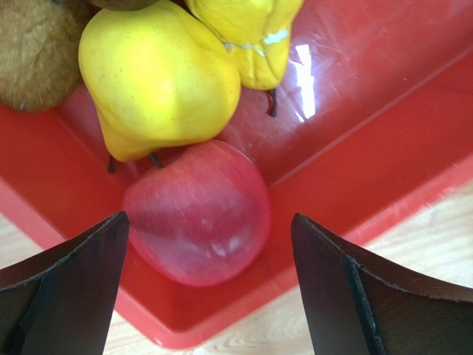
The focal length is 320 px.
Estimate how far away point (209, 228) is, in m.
0.149
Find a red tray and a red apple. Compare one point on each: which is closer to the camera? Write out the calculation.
Red tray: at (399, 120), depth ~ 19.1 cm
Red apple: at (195, 205), depth ~ 14.7 cm
Comparison: 14.7 < 19.1
Closer: red apple
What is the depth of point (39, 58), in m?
0.141
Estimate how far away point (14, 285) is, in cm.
6.7
